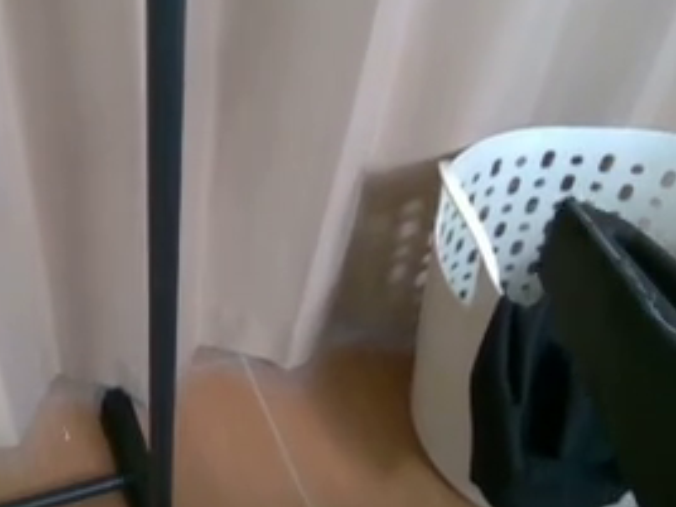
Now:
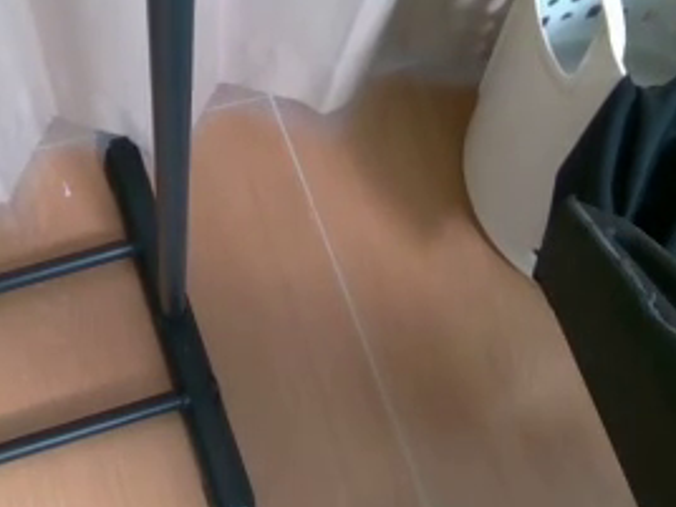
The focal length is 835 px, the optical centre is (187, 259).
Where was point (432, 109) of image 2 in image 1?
[380, 368]
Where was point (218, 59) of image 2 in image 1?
[196, 325]
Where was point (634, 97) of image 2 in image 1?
[512, 310]
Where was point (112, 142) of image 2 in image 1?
[107, 393]
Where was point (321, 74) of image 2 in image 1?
[283, 333]
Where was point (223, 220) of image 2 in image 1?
[203, 460]
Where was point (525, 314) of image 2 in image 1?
out of view
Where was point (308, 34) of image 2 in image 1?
[270, 298]
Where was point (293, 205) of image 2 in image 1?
[265, 447]
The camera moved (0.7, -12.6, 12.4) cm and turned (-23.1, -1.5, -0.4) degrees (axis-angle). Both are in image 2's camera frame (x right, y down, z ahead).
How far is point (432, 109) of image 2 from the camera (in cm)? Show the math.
Match in image 1: (380, 368)
Lens distortion: small
Without the rotation = (380, 368) rotated by (23.1, 1.5, 0.4) degrees = (410, 26)
Shift in y = 26 - 109 = -83 px
Pixels from centre = 26 - 259 = -233 px
Depth = (focal length * move down - pixels from centre * move ahead) / shift = (835 * (-12.6) - (-233) * 12.4) / (-83) = (-10521 - (-2889.2)) / (-83) = -7631.8 / (-83) = 91.9 cm
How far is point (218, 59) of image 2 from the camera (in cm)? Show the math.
Match in image 1: (196, 325)
Lens distortion: small
Without the rotation = (196, 325) rotated by (23.1, 1.5, 0.4) degrees = (220, -22)
Shift in y = -22 - 59 = -81 px
Pixels from centre = -22 - 259 = -281 px
Depth = (focal length * move down - pixels from centre * move ahead) / shift = (835 * (-12.6) - (-281) * 12.4) / (-81) = (-10521 - (-3484.4)) / (-81) = -7036.6 / (-81) = 86.9 cm
